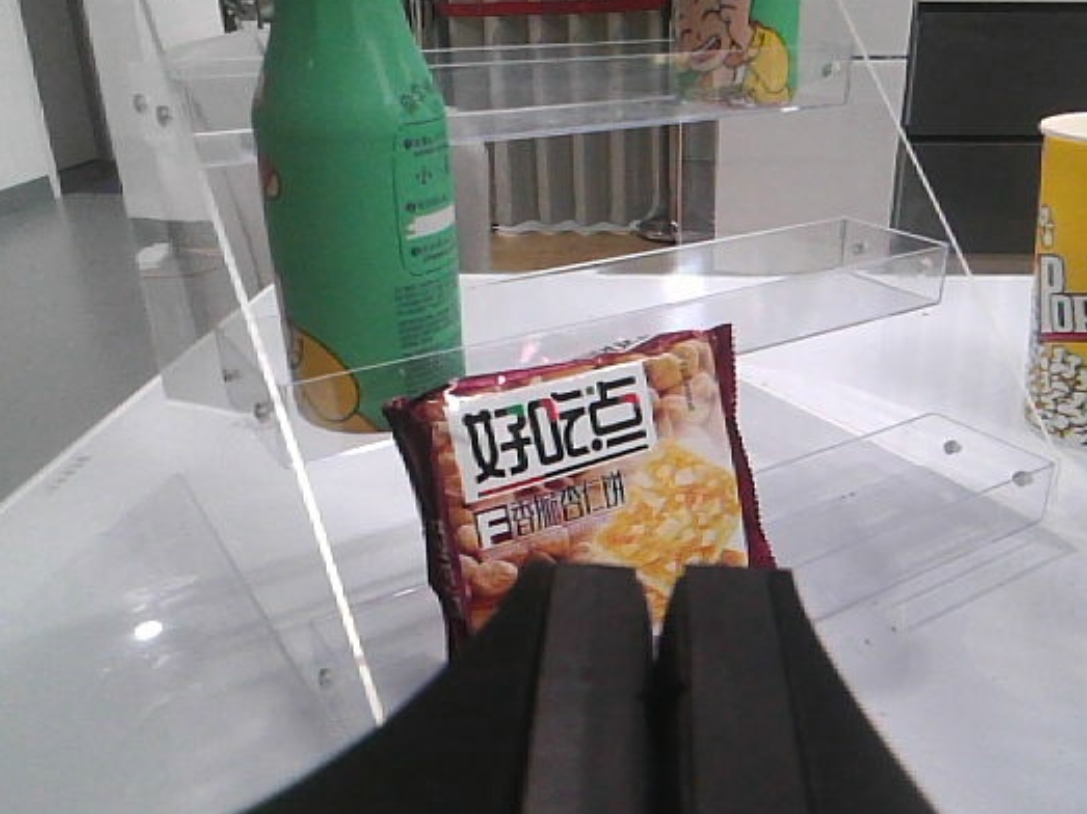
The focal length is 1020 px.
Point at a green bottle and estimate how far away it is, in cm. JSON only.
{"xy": [348, 104], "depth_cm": 33.4}
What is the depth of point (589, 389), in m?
0.371
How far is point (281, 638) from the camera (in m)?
0.434
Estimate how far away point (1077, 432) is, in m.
0.599
